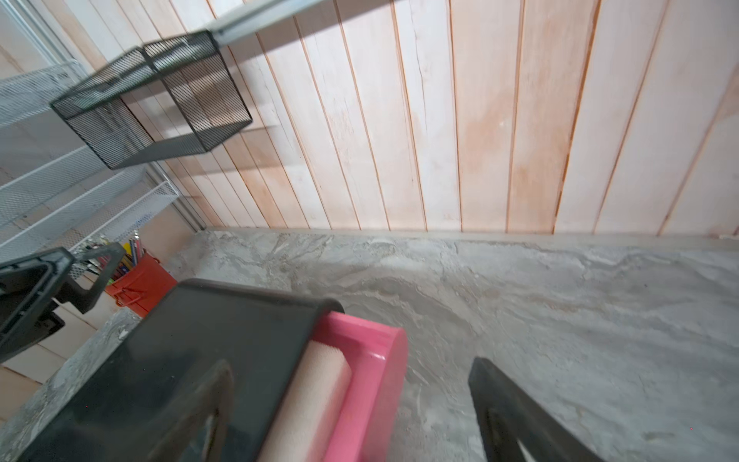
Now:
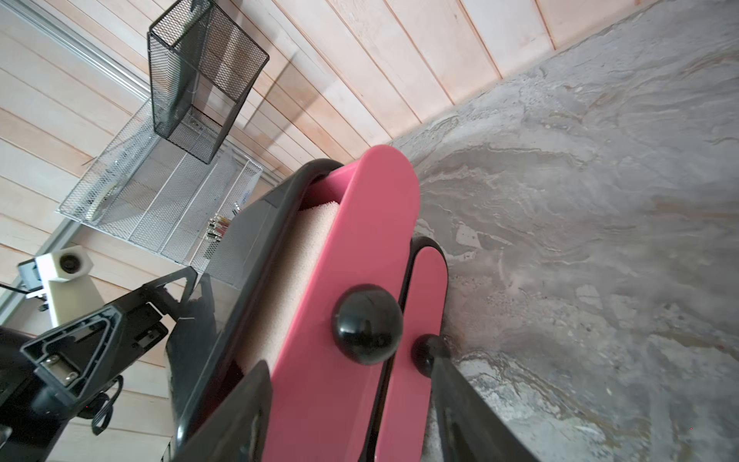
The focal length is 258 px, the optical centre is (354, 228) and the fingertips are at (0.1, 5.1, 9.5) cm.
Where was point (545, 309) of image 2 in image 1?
[448, 451]
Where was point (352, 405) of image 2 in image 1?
out of view
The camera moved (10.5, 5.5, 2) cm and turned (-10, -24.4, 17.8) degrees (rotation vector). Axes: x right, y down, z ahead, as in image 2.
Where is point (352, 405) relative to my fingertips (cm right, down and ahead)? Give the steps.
Same point in image 1: out of view, so can't triangulate
Estimated depth ≈ 11.4 cm
Right of the camera ≈ -0.1 cm
Down from the camera ≈ 7.3 cm
From the fingertips = (right, down, depth) − fingertips = (-0.1, 7.3, 11.4) − (0.1, 5.1, 9.5) = (-0.2, 2.2, 1.9) cm
Would the fingertips close on that exact spot? no
